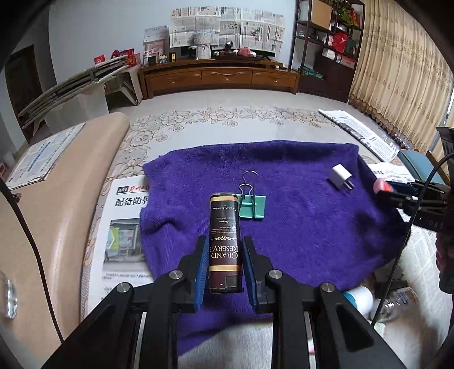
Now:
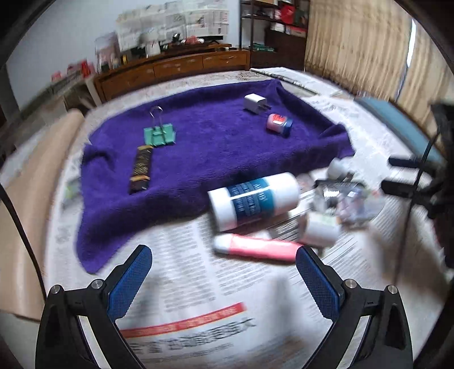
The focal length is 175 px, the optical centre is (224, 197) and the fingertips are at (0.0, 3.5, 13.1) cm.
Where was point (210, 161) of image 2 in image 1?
[306, 258]
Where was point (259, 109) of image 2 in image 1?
[343, 186]
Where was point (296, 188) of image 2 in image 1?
[371, 304]
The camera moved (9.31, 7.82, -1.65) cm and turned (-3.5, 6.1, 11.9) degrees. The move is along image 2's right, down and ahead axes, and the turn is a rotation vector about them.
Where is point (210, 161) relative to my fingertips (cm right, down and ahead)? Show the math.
In image 1: (306, 258)
Lens distortion: too large to triangulate
Depth by eye ≈ 20.0 cm
Right of the camera ≈ -1.6 cm
Down from the camera ≈ -4.3 cm
From the fingertips = (right, down, depth) − fingertips = (-1.6, -4.3, 20.0) − (0.0, 3.5, 13.1) = (-1.6, -7.8, 6.9) cm
If I closed now, would that point be between the fingertips? no
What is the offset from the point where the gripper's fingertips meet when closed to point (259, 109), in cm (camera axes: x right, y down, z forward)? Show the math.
In image 1: (343, 186)
Lens distortion: too large to triangulate
Depth by eye ≈ 25.9 cm
Right of the camera ≈ 5.8 cm
Down from the camera ≈ -14.6 cm
From the fingertips = (right, down, depth) − fingertips = (5.8, -14.6, 25.9) − (0.0, 3.5, 13.1) = (5.8, -18.1, 12.8) cm
If I closed now, would that point be between the fingertips? no
